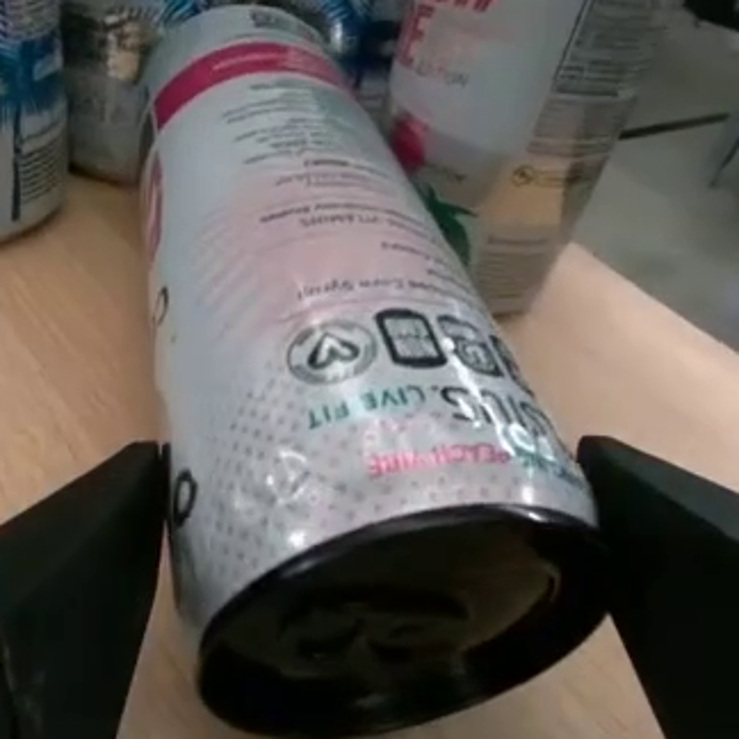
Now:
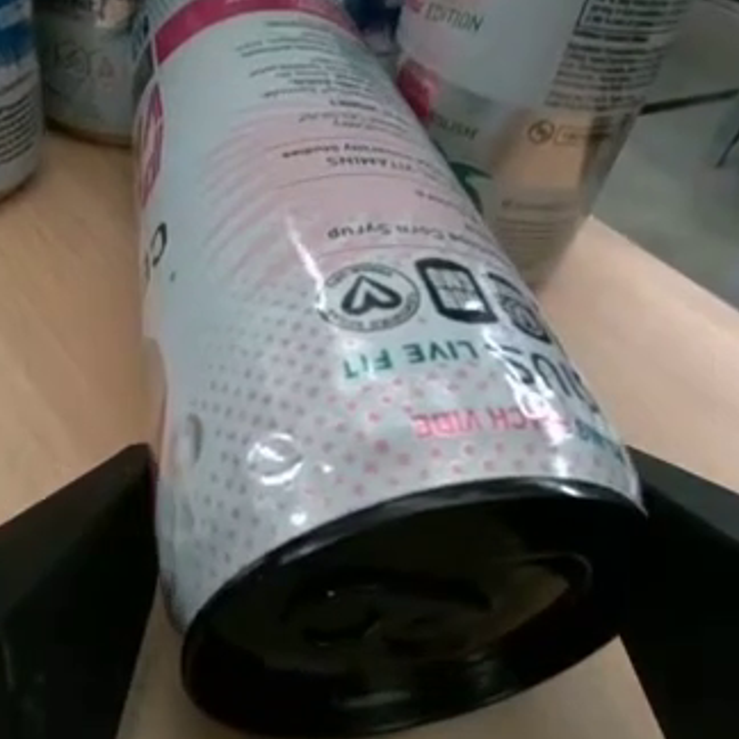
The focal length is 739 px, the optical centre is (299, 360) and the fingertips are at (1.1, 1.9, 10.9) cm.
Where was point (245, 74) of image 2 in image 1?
[230, 140]
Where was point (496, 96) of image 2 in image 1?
[480, 144]
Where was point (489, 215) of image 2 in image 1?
[473, 250]
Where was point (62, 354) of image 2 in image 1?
[90, 376]
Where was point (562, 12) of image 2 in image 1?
[540, 70]
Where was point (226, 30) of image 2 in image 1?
[215, 96]
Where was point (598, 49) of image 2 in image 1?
[573, 102]
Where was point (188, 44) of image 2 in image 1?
[182, 111]
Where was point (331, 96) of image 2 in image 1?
[306, 157]
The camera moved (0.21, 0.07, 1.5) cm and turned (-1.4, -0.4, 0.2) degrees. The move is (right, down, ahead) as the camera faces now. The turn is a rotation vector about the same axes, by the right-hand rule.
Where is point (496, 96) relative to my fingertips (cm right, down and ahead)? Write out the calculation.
Match in image 1: (480, 144)
Lens distortion: small
With the camera's turn undone = (480, 144) rotated by (1.4, 0.4, -0.2) degrees = (486, 123)
Parallax in y = 123 - 96 = 27 px
Pixels from centre = 123 - 360 = -237 px
Depth = (focal length * move down - pixels from centre * move ahead) / parallax = (739 * 0.07 - (-237) * 1.5) / 27 = (51.73 - (-355.5)) / 27 = 407.23 / 27 = 15.1 cm
Right of the camera = (x - centre x) * depth / focal length = (496 - 299) * 15.1 / 739 = 4.0 cm
Down from the camera = (y - centre y) * depth / focal length = (96 - 360) * 15.1 / 739 = -5.4 cm
Offset = (right, down, depth) - fingertips = (4.0, -5.4, 15.1) - (1.1, 1.9, 10.9) = (2.9, -7.3, 4.2) cm
Between the fingers? no
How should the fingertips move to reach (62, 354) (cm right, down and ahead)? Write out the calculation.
Match in image 1: (90, 376)
Lens distortion: small
With the camera's turn undone = (90, 376) rotated by (1.4, 0.4, -0.2) degrees = (96, 359)
Parallax in x = 96 - 62 = 34 px
Pixels from centre = 96 - 299 = -203 px
Depth = (focal length * move right - pixels from centre * move ahead) / parallax = (739 * 0.21 - (-203) * 1.5) / 34 = (155.19 - (-304.5)) / 34 = 459.69 / 34 = 13.5 cm
Right of the camera = (x - centre x) * depth / focal length = (62 - 299) * 13.5 / 739 = -4.3 cm
Down from the camera = (y - centre y) * depth / focal length = (354 - 360) * 13.5 / 739 = -0.1 cm
Offset = (right, down, depth) - fingertips = (-4.3, -0.1, 13.5) - (1.1, 1.9, 10.9) = (-5.4, -2.0, 2.6) cm
Between the fingers? no
